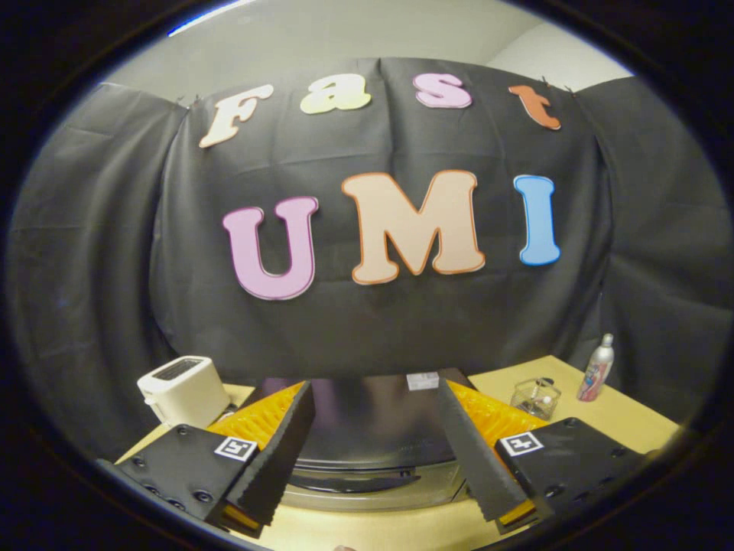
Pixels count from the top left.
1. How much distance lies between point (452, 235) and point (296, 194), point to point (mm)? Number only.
442
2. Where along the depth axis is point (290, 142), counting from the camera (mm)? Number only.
646
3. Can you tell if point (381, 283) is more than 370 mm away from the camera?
yes
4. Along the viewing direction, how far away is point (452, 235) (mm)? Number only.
615
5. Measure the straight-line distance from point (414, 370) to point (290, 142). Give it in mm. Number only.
875
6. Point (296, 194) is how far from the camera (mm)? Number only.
650
